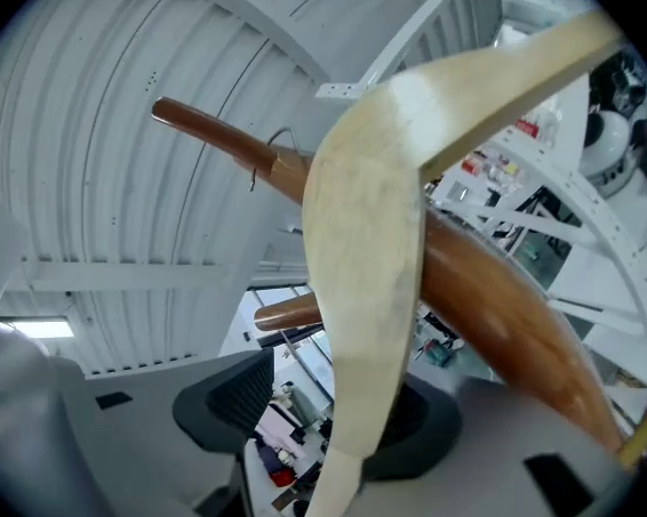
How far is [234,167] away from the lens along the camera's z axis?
1.088 metres

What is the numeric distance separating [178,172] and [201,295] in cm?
120.9

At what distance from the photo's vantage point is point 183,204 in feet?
3.232

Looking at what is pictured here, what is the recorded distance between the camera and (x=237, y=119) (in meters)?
0.869

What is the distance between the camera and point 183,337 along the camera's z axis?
1646 millimetres

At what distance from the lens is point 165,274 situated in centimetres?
110.7

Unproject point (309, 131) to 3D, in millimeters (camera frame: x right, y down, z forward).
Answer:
(-106, -1070, 1271)

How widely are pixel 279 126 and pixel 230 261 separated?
1295mm

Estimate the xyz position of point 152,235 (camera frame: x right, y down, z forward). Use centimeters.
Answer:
(-123.6, -17.5, 92.4)

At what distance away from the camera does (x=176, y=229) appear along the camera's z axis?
1.043 m

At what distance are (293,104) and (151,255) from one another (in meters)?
1.576

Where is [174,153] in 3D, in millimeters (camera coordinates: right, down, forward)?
(-900, -657, 751)

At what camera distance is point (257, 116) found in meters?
0.942

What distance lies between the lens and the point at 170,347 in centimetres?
157.7

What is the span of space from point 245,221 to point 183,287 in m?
0.839

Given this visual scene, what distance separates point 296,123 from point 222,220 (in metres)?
0.989

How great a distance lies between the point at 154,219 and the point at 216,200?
0.476m

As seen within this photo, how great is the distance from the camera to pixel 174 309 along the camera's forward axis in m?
1.360
